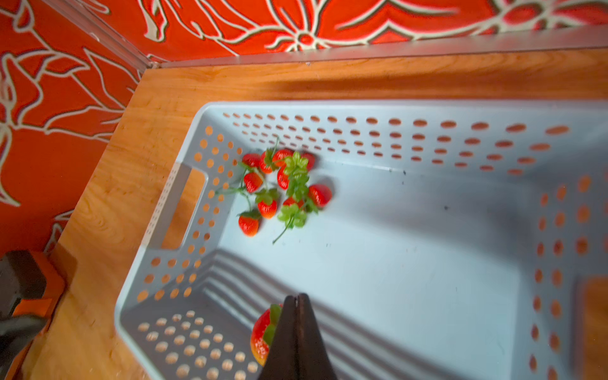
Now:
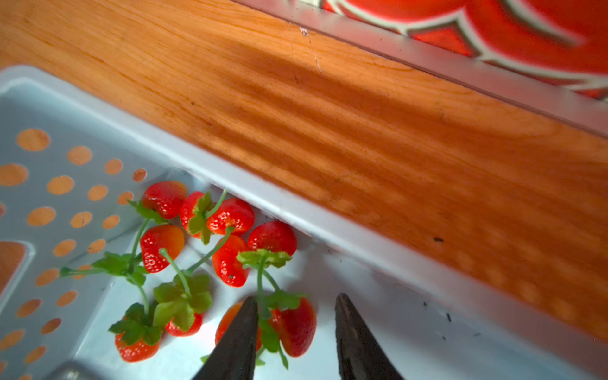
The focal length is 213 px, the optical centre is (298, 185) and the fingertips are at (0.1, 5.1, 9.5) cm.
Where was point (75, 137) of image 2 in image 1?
[219, 129]
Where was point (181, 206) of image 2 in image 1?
[259, 161]
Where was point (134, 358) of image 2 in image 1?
[248, 232]
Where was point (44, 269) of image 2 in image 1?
[210, 189]
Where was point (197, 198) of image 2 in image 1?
[265, 154]
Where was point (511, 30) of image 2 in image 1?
[419, 19]
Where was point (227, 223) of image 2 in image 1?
[280, 160]
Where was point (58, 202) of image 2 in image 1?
[214, 157]
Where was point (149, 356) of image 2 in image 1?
[254, 232]
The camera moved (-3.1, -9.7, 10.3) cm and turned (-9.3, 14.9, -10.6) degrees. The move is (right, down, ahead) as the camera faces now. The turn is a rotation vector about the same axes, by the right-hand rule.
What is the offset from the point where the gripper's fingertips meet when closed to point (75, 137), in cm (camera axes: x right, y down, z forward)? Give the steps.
In image 1: (219, 129)
Lens distortion: small
With the camera's turn undone = (219, 129) rotated by (9.3, -14.9, 10.6) degrees = (158, 56)
Disparity in x = 158 - 75 = 83 px
Pixels from centre = 158 - 298 = -140 px
Depth = (focal length * move right - pixels from centre * move ahead) / disparity = (213 * (-3.1) - (-140) * 10.3) / 83 = (-660.3 - (-1442)) / 83 = 781.7 / 83 = 9.4 cm
Right of the camera = (x - centre x) * depth / focal length = (75 - 298) * 9.4 / 213 = -9.8 cm
Down from the camera = (y - centre y) * depth / focal length = (137 - 185) * 9.4 / 213 = -2.1 cm
Offset = (right, down, depth) - fingertips = (-9.8, -2.1, 9.4) - (0.1, 5.1, 9.5) = (-9.9, -7.2, -0.1) cm
Between the fingers? no
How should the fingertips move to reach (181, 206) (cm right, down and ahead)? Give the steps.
In image 1: (259, 161)
Lens distortion: small
With the camera's turn undone = (259, 161) rotated by (9.3, -14.9, 10.6) degrees = (204, 108)
Disparity in y = 108 - 206 = -98 px
Pixels from centre = 108 - 185 = -77 px
Depth = (focal length * move down - pixels from centre * move ahead) / disparity = (213 * (-9.7) - (-77) * 10.3) / (-98) = (-2066.1 - (-793.1)) / (-98) = -1273 / (-98) = 13.0 cm
Right of the camera = (x - centre x) * depth / focal length = (181 - 298) * 13.0 / 213 = -7.1 cm
Down from the camera = (y - centre y) * depth / focal length = (206 - 185) * 13.0 / 213 = 1.3 cm
Offset = (right, down, depth) - fingertips = (-7.1, 1.3, 13.0) - (0.1, 5.1, 9.5) = (-7.2, -3.8, 3.5) cm
Between the fingers? no
